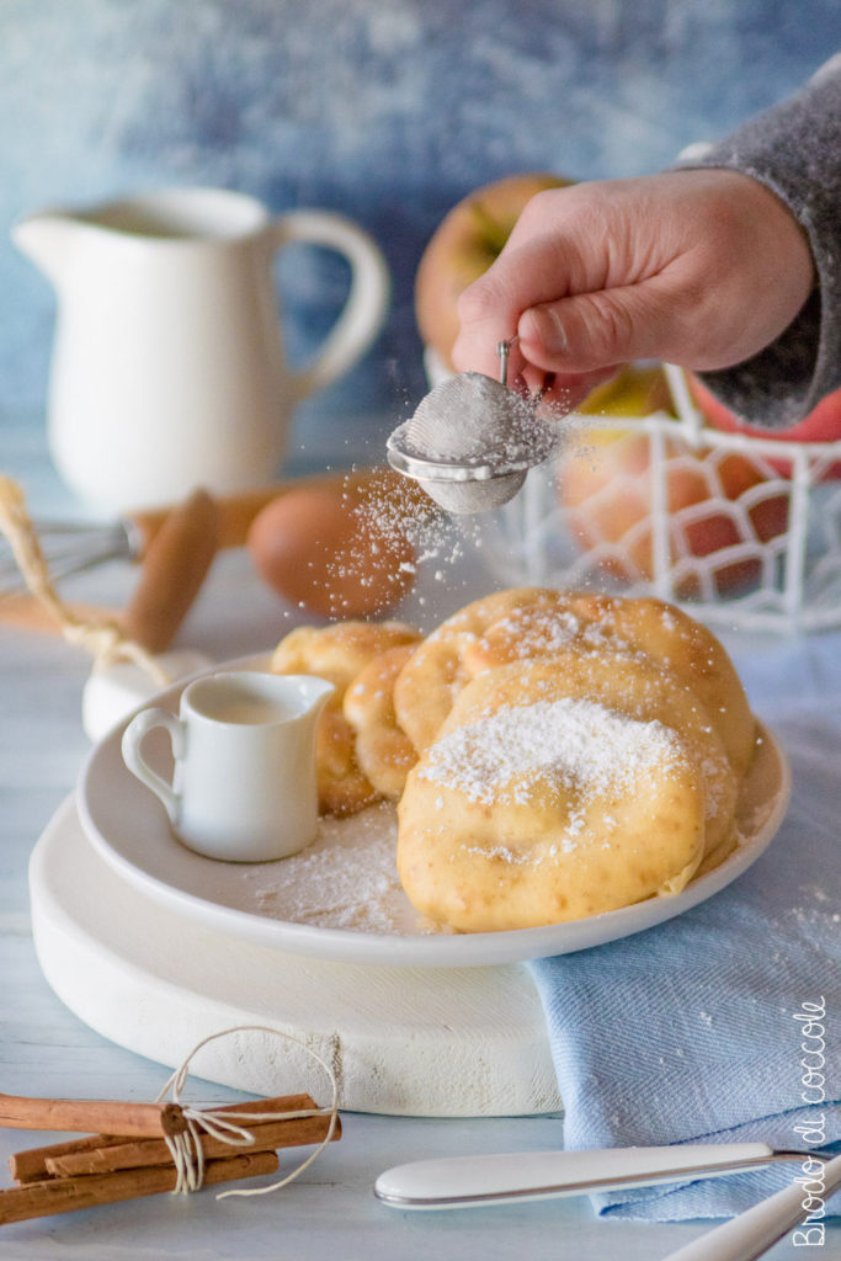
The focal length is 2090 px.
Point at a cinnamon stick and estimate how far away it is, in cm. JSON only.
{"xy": [158, 1150], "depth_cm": 50.3}
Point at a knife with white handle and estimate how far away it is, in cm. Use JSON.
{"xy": [560, 1172], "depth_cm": 49.4}
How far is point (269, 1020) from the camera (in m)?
0.538
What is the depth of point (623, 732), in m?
0.562
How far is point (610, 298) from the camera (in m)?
0.628
